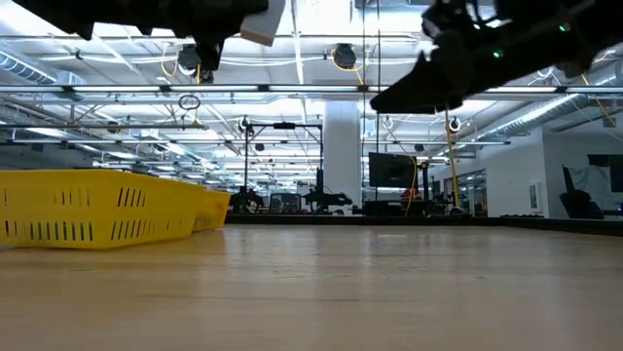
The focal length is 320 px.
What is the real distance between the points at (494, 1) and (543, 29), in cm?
6.4
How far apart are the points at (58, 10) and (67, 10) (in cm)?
3.3
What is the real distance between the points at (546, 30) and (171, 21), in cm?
37.7
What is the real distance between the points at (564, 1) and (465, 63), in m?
0.164
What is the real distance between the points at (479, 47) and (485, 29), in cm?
2.2
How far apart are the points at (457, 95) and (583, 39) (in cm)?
11.8
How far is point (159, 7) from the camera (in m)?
0.319
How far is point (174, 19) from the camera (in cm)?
33.4
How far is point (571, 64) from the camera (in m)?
0.317
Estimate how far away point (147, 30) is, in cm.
35.7
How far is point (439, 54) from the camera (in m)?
0.277
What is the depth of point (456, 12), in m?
0.319
